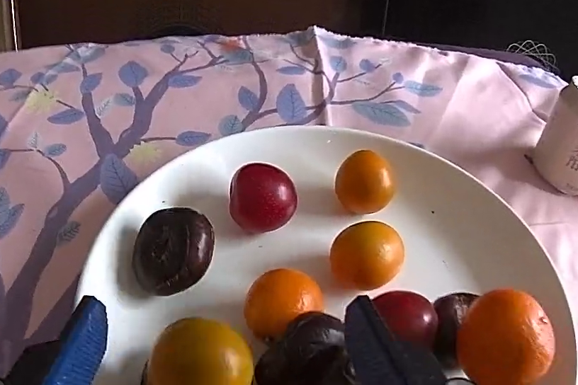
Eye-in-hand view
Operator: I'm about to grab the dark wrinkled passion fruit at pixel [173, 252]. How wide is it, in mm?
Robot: 39 mm
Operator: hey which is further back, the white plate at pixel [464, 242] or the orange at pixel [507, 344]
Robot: the white plate
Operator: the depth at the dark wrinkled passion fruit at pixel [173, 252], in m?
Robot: 0.205 m
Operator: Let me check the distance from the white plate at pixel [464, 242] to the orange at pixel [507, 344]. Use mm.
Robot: 115 mm
